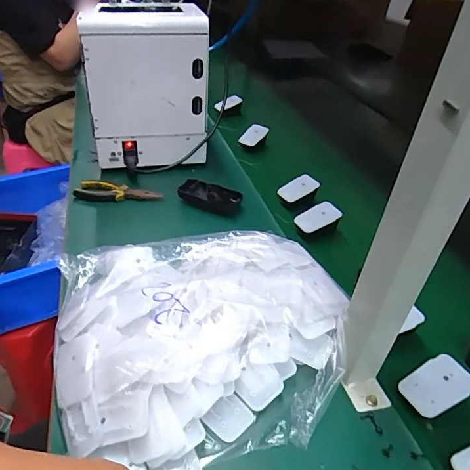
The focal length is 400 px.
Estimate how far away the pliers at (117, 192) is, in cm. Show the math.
Edges: (74, 189), (162, 196)
Real size across the view ≈ 15.9 cm
Size in pixels = √((162 − 74)² + (196 − 189)²) = 88 px
Depth = focal length × real size ÷ size in pixels = 400 × 15.9 ÷ 88 = 72.3 cm
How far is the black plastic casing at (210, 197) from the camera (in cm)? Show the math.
Edges: (178, 188), (240, 207)
Real size across the view ≈ 11.5 cm
Size in pixels = √((240 − 178)² + (207 − 188)²) = 65 px
Depth = focal length × real size ÷ size in pixels = 400 × 11.5 ÷ 65 = 70.8 cm
